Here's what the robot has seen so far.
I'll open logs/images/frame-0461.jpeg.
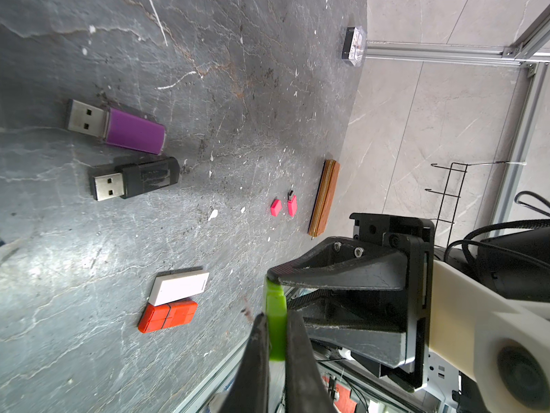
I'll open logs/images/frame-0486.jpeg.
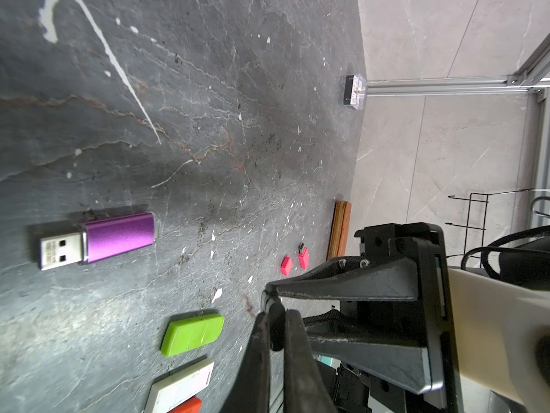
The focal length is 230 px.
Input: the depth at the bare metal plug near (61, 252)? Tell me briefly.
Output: Roughly 3.7 in.
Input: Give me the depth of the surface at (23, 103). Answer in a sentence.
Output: The depth is 3.2 in.
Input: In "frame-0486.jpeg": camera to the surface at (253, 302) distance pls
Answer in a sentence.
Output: The camera is 10.4 in from the surface at (253, 302).
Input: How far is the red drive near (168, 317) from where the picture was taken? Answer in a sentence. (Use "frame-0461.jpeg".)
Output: It's 7.2 in away.
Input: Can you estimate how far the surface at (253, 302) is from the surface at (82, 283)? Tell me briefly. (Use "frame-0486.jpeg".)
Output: Just about 7.2 in.
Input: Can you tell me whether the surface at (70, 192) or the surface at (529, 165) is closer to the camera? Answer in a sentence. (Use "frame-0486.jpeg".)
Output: The surface at (70, 192) is closer.
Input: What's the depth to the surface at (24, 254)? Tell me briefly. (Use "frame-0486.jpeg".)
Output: Looks like 3.5 in.
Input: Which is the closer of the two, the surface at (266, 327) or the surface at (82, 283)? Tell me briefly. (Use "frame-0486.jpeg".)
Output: The surface at (266, 327).
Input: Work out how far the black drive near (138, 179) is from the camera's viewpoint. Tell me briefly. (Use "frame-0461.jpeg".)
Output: Depth: 5.1 in.
